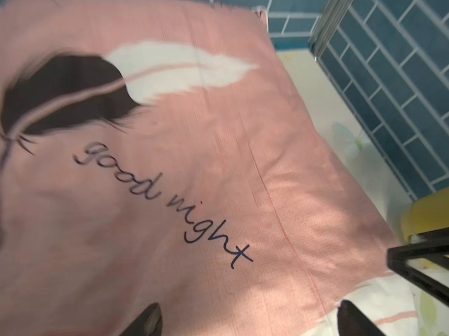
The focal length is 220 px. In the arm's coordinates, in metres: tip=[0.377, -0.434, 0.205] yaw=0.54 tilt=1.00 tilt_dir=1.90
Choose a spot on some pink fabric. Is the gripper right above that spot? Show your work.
Pink fabric: pixel (96, 255)
Where the gripper would land: (219, 301)
Offset right in the image ≈ -0.091 m
Offset up in the image ≈ 0.028 m
Image right, in the arm's axes = (cos(yaw), sin(yaw)) = (cos(0.54), sin(0.54)) = (0.858, 0.514)
Image up, in the arm's axes = (-sin(yaw), cos(yaw)) = (-0.514, 0.858)
Move = offset right × image right + offset up × image up = -0.091 × (0.858, 0.514) + 0.028 × (-0.514, 0.858) = (-0.092, -0.023) m
Goal = tip + move = (0.377, -0.434) + (-0.092, -0.023) = (0.285, -0.457) m
Length of the move = √((-0.092)² + (-0.023)²) = 0.095 m
Lined up (within 0.02 m)? 0.095 ≥ 0.02, so no
